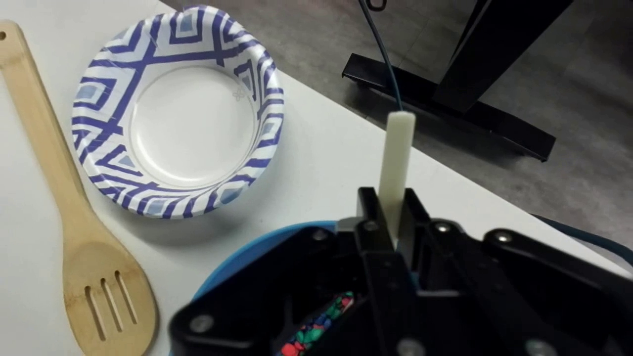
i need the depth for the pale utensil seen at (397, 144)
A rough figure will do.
Approximately 6in.
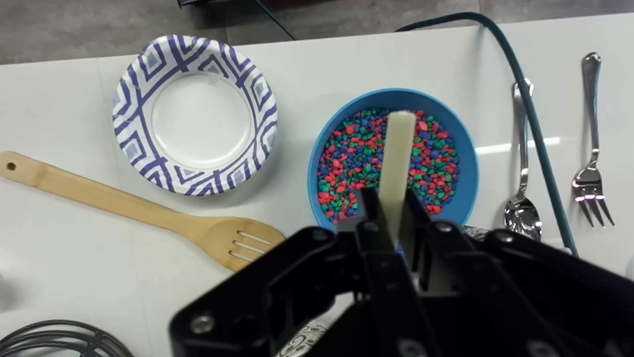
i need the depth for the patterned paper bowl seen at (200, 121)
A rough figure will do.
Approximately 15in.
